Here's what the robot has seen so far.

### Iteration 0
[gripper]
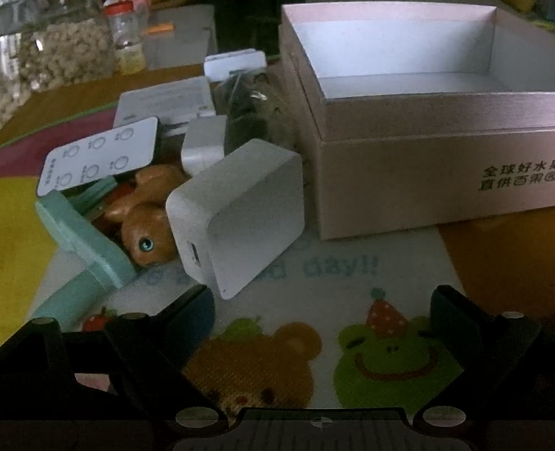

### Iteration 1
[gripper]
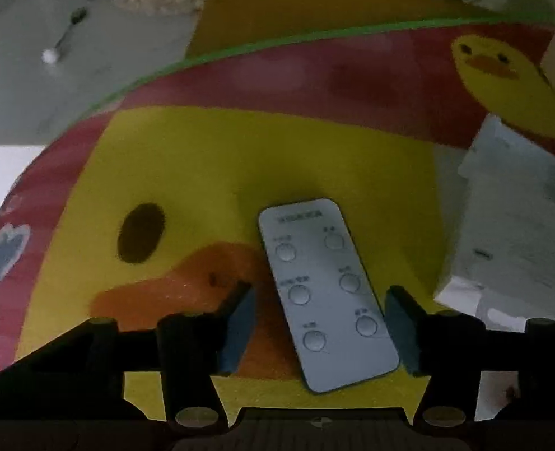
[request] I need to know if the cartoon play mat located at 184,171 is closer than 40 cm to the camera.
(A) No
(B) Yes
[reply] (B) Yes
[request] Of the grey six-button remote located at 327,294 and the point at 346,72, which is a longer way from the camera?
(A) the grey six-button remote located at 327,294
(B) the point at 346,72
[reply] (B) the point at 346,72
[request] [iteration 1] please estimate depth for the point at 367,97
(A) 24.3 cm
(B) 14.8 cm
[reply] (A) 24.3 cm
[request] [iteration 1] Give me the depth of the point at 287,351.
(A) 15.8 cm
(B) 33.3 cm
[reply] (A) 15.8 cm
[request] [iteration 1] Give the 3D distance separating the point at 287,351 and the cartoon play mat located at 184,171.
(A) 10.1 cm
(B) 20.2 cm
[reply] (A) 10.1 cm
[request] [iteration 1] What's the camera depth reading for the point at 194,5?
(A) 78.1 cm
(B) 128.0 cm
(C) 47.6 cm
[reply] (C) 47.6 cm
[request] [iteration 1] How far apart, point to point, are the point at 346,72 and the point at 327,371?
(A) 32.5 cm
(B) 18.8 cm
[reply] (B) 18.8 cm
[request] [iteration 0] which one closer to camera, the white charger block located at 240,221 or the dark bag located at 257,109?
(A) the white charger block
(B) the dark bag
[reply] (A) the white charger block
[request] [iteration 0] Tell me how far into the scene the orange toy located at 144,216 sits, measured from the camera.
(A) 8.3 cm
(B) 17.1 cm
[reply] (B) 17.1 cm
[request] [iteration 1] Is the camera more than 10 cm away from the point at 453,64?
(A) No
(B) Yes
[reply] (B) Yes
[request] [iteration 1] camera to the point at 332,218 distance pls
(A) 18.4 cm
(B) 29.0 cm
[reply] (A) 18.4 cm
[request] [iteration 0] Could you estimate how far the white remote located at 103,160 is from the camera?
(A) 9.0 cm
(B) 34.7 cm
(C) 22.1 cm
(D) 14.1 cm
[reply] (C) 22.1 cm
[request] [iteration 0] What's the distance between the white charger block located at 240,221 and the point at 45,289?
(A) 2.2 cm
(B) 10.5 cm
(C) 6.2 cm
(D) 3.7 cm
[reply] (B) 10.5 cm
